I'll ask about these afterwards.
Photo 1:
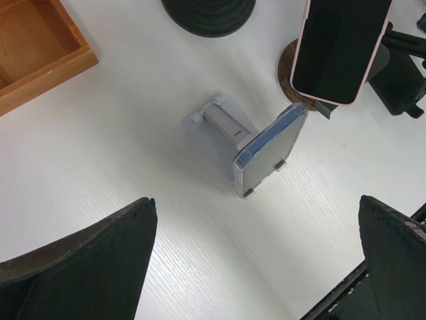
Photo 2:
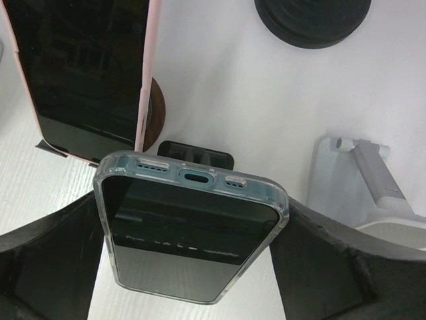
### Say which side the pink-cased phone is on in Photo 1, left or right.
right

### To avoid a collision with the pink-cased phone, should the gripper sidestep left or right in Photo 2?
right

